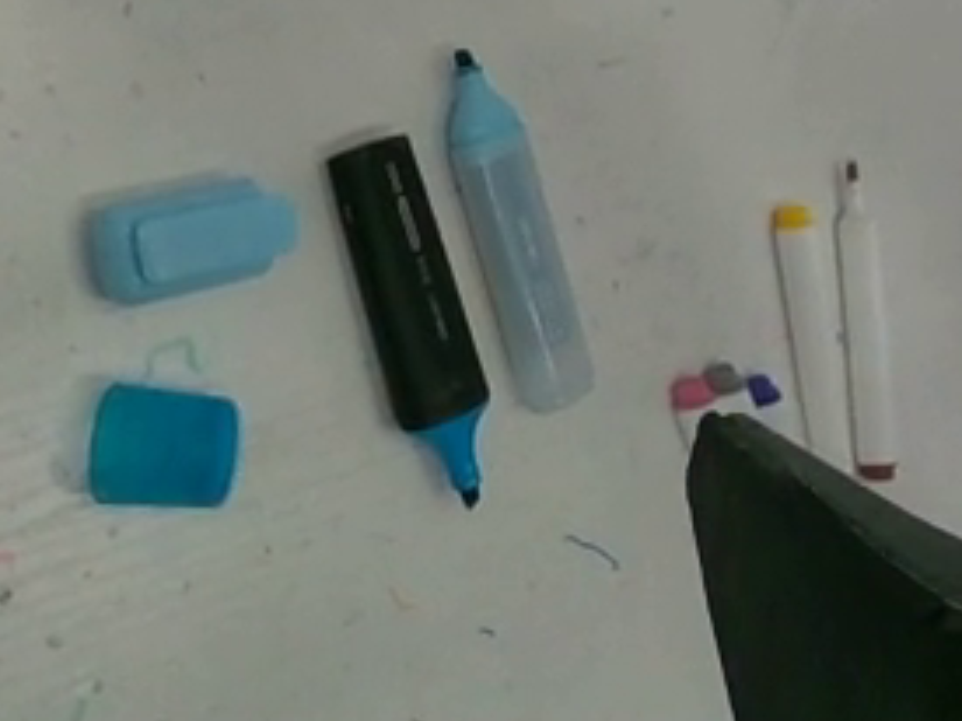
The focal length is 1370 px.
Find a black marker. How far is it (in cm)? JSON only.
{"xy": [407, 285], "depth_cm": 34.7}
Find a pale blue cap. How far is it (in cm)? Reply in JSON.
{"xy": [190, 236], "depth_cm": 30.7}
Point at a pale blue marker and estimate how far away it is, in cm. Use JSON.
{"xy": [519, 260], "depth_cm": 36.9}
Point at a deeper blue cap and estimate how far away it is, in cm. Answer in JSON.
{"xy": [166, 446], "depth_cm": 30.7}
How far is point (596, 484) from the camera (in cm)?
40.2
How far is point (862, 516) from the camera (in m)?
0.11
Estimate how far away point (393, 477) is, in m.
0.36
